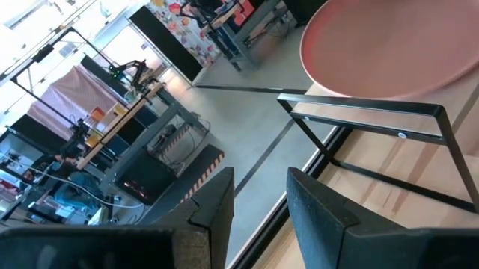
Specify the displacement of the fingertips to the peach-pink plate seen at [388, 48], resolved along the gripper's left-right, up-down and forward-back axes. A rough figure will do. Right by 0.17 m, up by 0.06 m, forward by 0.22 m
Specify the displacement of the fingertips to the black frame rail seen at [403, 107], resolved along the gripper's left-right, up-down and forward-back axes. A rough figure will do. Right by 0.12 m, up by 0.01 m, forward by 0.10 m
